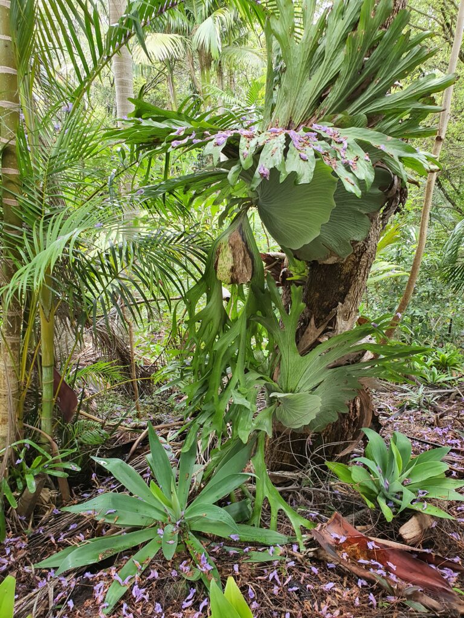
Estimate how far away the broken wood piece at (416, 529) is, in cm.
121.7
